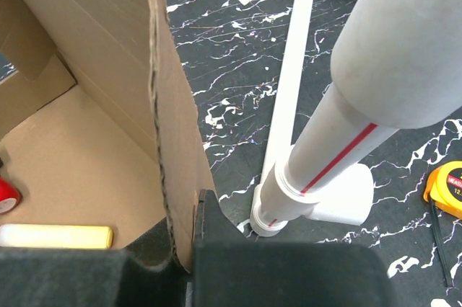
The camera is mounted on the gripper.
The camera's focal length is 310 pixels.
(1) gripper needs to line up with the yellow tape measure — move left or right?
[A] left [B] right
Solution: B
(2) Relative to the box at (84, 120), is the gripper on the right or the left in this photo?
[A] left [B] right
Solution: B
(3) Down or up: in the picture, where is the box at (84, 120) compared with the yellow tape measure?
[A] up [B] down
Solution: A
